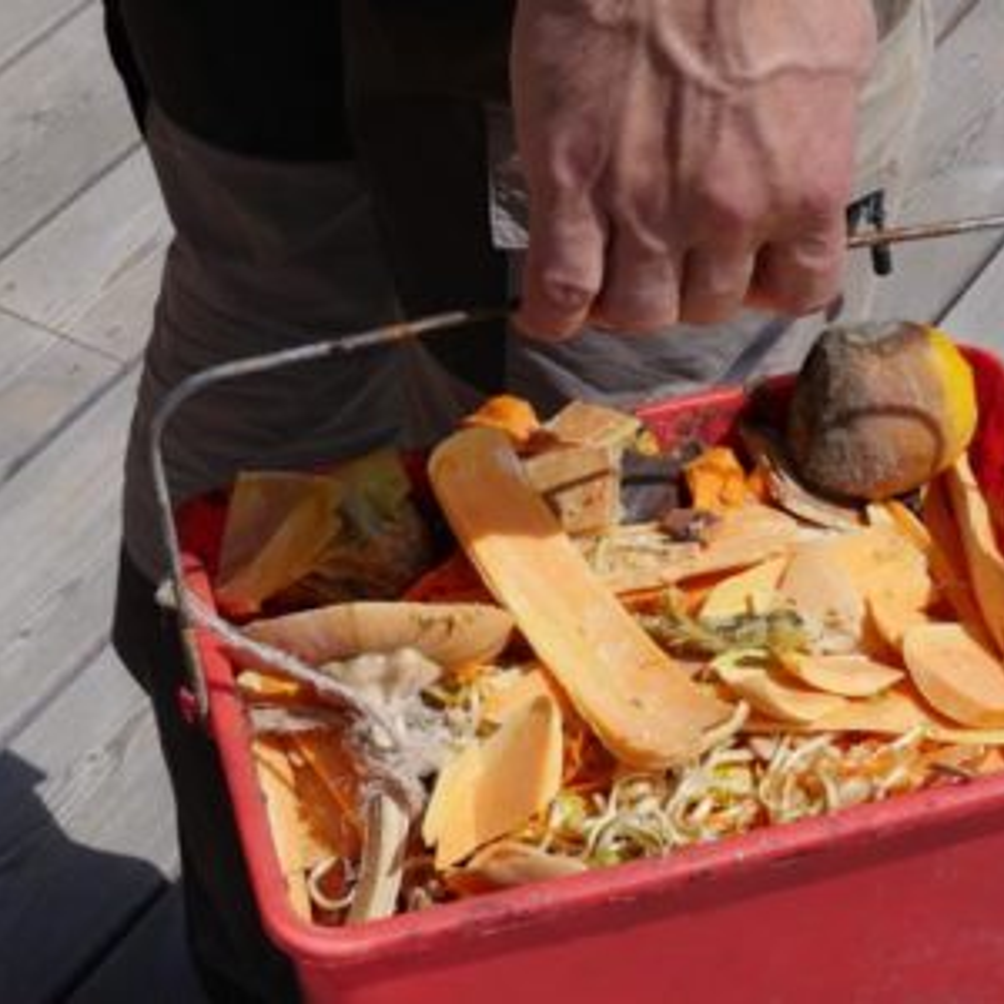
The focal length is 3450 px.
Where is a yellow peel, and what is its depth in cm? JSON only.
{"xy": [570, 610], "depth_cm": 78.9}
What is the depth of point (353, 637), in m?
0.776
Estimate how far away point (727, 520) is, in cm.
82.5
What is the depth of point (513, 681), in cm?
78.5
